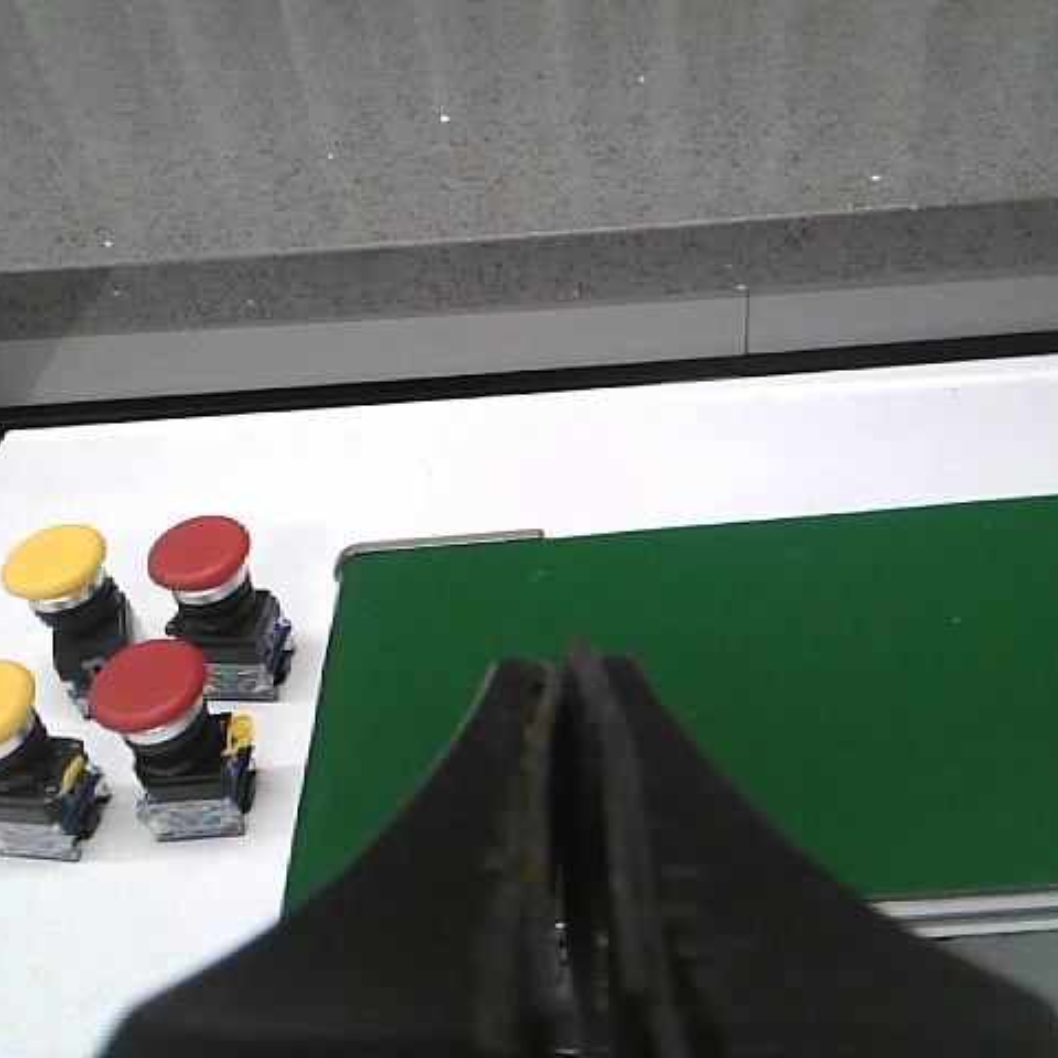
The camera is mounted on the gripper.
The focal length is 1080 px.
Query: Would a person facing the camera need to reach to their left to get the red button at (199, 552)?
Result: no
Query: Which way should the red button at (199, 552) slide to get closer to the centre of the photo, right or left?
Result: right
